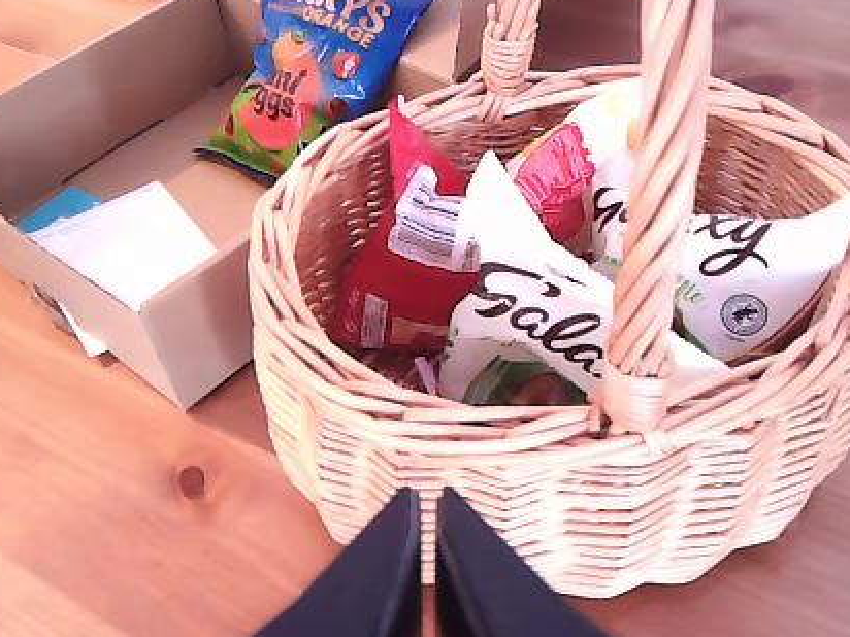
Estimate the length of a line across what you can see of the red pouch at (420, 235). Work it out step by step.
Physical span ≈ 8.4 cm
Edges: (390, 348), (443, 155)
Span in pixels = √((443 - 390)² + (348 - 155)²) = 200 px
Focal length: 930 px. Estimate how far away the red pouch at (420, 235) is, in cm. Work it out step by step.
Distance = focal length × physical span / span in pixels = 930 × 8.4 / 200 = 39.1 cm
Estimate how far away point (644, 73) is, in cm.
21.1
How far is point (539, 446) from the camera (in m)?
0.259
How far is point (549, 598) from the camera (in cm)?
9.7
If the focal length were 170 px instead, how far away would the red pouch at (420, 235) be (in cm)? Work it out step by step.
Distance = focal length × physical span / span in pixels = 170 × 8.4 / 200 = 7.1 cm
